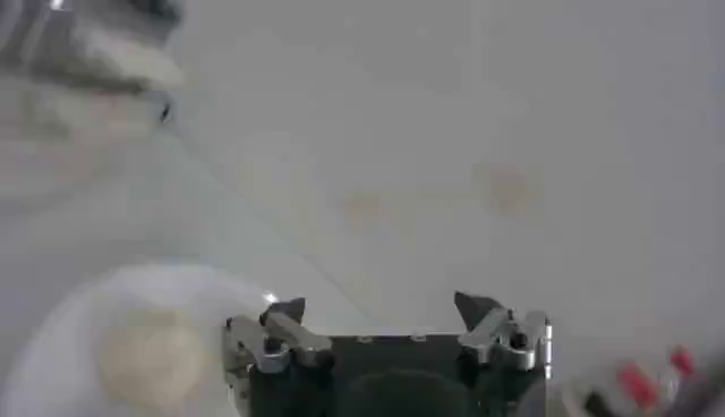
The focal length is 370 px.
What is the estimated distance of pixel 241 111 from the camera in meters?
0.596

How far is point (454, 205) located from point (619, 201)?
10.40 inches

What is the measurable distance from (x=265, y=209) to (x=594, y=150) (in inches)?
21.27

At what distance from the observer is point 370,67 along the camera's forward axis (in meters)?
0.564

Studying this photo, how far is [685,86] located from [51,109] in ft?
2.560

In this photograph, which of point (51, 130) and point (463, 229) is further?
point (463, 229)

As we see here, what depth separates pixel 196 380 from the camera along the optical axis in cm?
32.4

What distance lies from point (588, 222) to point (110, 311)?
2.161 ft

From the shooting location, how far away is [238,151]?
0.612 metres

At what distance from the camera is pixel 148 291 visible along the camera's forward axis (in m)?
0.357

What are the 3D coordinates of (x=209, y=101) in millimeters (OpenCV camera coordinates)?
(-253, -182, 596)

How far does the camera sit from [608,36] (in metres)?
0.533

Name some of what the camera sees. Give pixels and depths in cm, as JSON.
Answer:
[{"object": "bun", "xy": [147, 357], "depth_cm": 31.1}]

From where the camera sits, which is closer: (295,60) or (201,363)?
(201,363)

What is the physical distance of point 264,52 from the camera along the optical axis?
1.871ft

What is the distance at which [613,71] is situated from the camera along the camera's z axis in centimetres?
54.5

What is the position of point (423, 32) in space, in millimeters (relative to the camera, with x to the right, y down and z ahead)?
(86, -270, 547)

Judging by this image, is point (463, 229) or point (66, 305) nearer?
point (66, 305)
